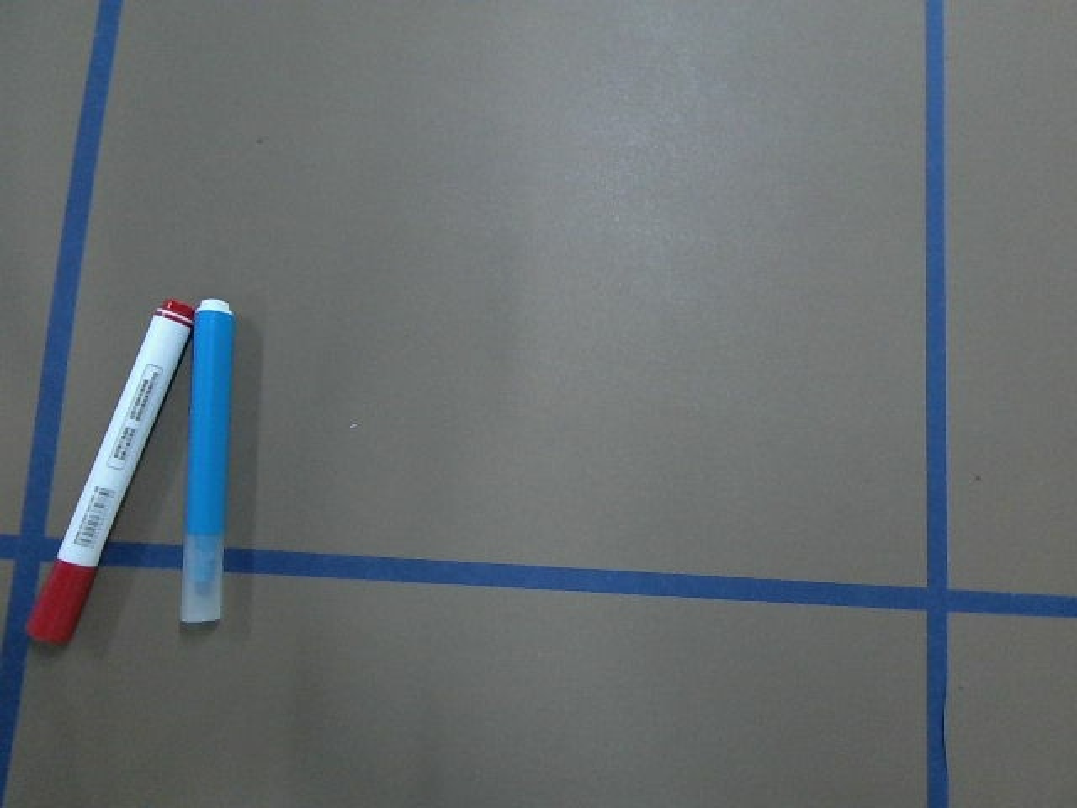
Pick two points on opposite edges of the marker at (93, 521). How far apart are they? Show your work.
Actual size ≈ 14.4 cm
Edge pixels: (45, 641), (183, 303)
Size in the image = √((183 − 45)² + (641 − 303)²) = 365 px
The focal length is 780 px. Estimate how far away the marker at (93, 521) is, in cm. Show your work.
Distance = focal length × actual size / size in the image = 780 × 14.4 / 365 = 30.8 cm
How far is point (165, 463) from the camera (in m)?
0.327
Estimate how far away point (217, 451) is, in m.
0.320
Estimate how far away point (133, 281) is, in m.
0.337
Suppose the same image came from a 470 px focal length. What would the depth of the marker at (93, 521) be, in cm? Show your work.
Distance = focal length × actual size / size in the image = 470 × 14.4 / 365 = 18.5 cm
